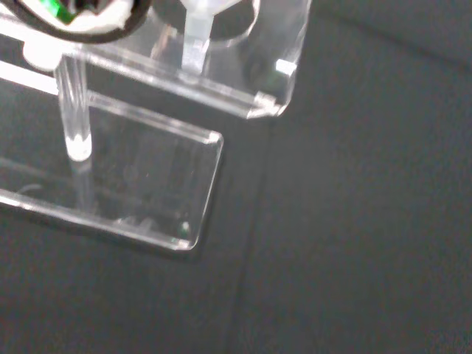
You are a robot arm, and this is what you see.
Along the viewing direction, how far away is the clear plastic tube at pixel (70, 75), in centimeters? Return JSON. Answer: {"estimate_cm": 23.2}
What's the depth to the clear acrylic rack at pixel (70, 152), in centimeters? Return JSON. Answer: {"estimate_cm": 31.9}
